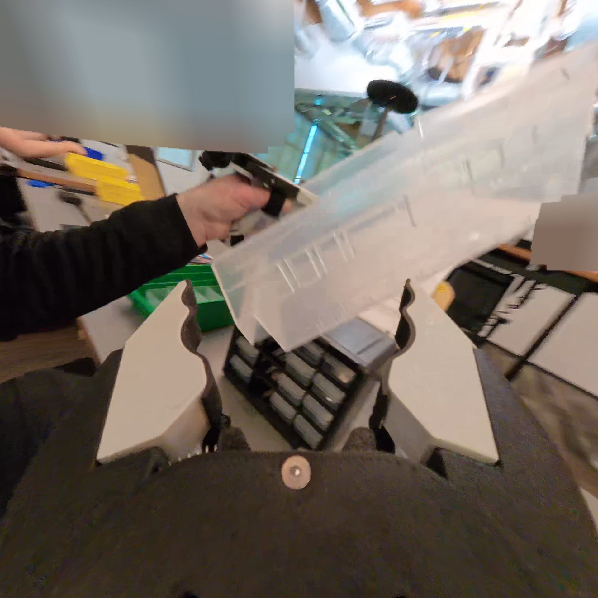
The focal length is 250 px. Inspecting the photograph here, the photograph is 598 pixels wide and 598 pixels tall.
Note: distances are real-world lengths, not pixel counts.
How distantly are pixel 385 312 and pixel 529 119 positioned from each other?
50.3 cm

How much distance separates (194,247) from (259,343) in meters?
0.209

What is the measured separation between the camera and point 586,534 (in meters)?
0.045

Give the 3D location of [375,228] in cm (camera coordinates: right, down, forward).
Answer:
(5.8, -5.3, 19.0)

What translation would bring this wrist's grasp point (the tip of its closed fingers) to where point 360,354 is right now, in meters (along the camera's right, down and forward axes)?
(0.091, 0.097, 0.218)

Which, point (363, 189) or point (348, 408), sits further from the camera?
point (348, 408)

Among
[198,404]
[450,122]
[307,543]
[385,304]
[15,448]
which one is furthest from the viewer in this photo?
[385,304]

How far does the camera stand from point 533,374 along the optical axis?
11.285 feet

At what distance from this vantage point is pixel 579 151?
19.1 centimetres

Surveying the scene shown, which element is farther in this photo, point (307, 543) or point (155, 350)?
point (155, 350)

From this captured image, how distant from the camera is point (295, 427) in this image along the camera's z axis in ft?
1.438

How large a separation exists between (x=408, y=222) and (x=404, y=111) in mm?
2299

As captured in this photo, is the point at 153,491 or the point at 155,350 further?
the point at 155,350

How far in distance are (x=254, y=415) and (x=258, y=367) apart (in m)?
0.088

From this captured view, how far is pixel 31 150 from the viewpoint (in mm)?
1465

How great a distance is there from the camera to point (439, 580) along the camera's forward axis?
1.48 inches

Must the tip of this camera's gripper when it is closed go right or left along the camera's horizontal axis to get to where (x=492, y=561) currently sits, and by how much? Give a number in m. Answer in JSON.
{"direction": "right", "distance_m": 0.030}

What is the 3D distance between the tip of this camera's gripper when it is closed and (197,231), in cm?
25.6

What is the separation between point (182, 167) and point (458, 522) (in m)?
5.246

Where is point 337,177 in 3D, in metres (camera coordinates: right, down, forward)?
(0.049, -0.155, 0.321)

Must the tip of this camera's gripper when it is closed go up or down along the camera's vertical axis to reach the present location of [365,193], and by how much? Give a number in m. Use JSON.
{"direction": "up", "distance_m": 0.061}

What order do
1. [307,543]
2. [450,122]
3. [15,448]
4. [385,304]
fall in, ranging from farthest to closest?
[385,304] → [15,448] → [450,122] → [307,543]

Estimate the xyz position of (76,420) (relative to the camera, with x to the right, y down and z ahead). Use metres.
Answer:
(-0.055, 0.030, 0.062)

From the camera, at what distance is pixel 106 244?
0.320 m

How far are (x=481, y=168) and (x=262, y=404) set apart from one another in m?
0.462

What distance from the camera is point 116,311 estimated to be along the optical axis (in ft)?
1.988

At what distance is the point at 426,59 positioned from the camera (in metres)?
2.986
